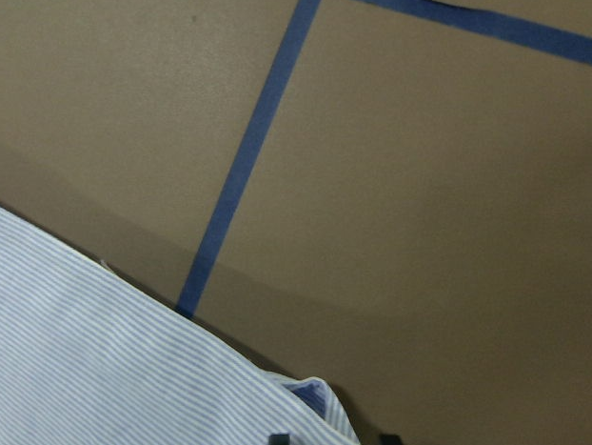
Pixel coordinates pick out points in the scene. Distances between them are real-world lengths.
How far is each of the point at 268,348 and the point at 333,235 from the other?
0.185 feet

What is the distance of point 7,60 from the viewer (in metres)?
0.242

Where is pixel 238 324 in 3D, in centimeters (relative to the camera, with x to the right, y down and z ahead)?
(-2.6, 4.5, 19.5)

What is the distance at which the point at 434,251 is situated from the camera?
0.175 metres

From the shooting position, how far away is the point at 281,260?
192 mm

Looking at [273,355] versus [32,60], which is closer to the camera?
[273,355]

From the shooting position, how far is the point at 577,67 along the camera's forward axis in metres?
0.164

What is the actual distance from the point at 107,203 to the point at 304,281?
10.7cm

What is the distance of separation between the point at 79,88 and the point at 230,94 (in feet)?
0.282

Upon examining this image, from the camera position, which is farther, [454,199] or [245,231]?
[245,231]

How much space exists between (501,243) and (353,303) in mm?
62

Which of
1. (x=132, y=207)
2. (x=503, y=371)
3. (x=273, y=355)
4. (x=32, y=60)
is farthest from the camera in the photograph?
(x=32, y=60)

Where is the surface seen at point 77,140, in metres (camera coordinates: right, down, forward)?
(-0.112, -0.042, 0.225)

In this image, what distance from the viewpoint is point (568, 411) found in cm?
15.8

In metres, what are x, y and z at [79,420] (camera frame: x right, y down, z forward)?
(-0.102, 0.094, 0.208)

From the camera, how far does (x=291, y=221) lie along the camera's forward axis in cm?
19.2

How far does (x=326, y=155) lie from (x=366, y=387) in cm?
9.7

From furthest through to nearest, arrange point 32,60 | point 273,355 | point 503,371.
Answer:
point 32,60
point 273,355
point 503,371

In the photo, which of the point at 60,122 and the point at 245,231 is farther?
the point at 60,122

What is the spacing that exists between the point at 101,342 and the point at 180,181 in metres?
0.083

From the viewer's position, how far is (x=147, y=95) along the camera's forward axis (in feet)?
0.707

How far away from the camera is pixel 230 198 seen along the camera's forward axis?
0.200m

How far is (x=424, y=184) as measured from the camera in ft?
0.581
